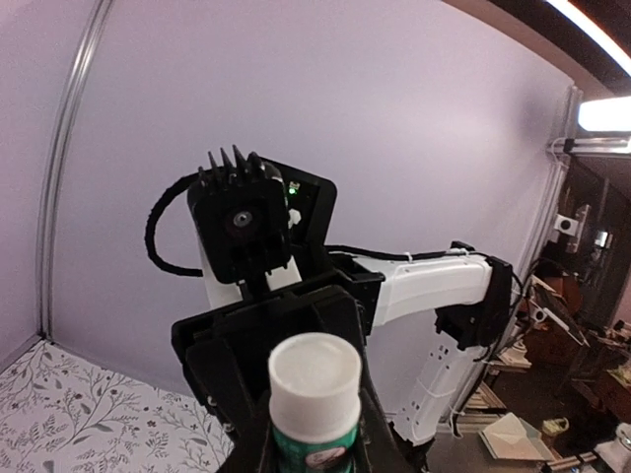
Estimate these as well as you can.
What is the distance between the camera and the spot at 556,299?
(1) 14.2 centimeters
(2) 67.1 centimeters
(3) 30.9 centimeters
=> (2)
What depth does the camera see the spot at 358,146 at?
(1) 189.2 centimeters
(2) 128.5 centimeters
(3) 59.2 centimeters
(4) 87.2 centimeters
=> (3)
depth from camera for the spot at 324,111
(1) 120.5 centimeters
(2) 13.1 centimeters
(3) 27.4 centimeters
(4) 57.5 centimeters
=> (4)
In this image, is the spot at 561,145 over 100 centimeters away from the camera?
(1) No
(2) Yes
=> (1)
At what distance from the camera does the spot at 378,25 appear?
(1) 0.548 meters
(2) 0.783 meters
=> (1)
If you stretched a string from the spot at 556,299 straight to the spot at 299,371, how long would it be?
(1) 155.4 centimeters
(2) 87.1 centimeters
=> (2)
